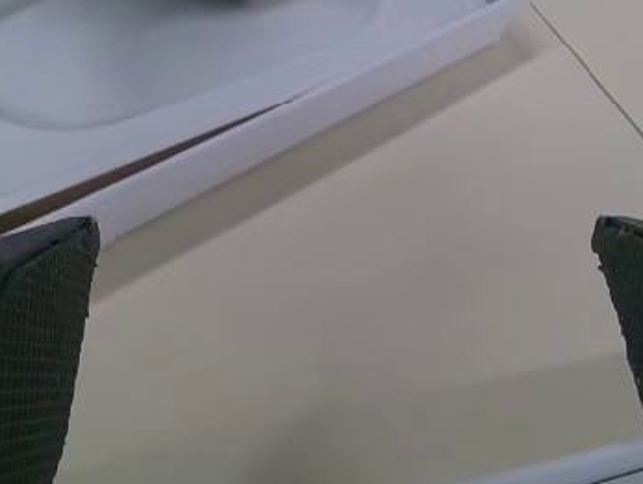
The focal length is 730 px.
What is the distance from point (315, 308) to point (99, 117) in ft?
0.246

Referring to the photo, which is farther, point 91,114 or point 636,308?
point 91,114

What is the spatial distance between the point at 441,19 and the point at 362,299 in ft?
0.324

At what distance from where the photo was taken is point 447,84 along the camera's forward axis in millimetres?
218

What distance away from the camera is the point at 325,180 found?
0.631 feet

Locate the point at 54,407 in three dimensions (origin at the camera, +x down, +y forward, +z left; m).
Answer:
(0.019, 0.083, 0.031)

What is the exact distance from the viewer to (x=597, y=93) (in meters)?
0.227

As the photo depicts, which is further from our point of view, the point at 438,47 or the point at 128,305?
the point at 438,47

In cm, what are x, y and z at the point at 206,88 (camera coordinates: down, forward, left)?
(-4.2, 19.7, 3.2)

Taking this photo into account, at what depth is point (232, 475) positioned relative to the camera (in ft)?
0.495

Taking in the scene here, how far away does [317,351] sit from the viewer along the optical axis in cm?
16.9

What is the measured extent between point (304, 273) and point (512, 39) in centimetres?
11.2

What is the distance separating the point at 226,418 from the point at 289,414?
1.4cm

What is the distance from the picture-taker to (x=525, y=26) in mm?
237

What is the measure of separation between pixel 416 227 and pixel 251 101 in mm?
53

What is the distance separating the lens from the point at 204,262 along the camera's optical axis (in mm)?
174

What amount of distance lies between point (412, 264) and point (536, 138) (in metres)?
0.061

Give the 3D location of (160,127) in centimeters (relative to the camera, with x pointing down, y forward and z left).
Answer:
(-2.8, 17.6, 4.0)

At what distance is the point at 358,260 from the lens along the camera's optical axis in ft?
0.598

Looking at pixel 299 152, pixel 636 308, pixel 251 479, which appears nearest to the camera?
pixel 636 308

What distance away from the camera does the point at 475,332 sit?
0.178 meters

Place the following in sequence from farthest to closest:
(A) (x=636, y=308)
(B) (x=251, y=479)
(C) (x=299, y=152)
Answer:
1. (C) (x=299, y=152)
2. (B) (x=251, y=479)
3. (A) (x=636, y=308)

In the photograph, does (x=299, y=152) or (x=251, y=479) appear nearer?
(x=251, y=479)
